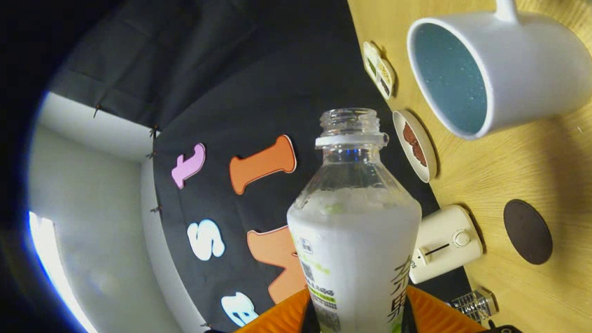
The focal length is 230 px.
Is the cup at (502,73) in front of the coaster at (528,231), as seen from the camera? Yes
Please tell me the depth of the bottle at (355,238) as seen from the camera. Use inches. Around 2.9 inches
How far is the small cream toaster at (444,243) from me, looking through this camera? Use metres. Around 0.286 metres
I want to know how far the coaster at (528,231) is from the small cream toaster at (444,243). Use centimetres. Around 16.7 centimetres
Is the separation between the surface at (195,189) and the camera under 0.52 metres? No
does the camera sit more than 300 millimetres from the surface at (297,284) Yes
